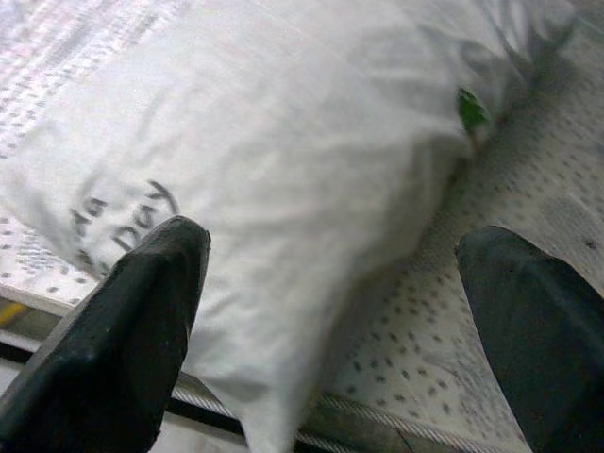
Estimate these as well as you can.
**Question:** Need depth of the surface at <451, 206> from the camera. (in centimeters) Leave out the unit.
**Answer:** 45.4

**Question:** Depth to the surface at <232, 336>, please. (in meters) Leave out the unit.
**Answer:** 0.259

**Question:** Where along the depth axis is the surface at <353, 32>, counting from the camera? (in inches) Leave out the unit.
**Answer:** 13.1

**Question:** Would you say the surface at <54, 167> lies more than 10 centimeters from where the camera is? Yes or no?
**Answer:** Yes

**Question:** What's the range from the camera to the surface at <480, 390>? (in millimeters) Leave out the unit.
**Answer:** 354

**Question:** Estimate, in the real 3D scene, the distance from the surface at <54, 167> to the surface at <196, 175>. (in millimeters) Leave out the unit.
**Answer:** 136

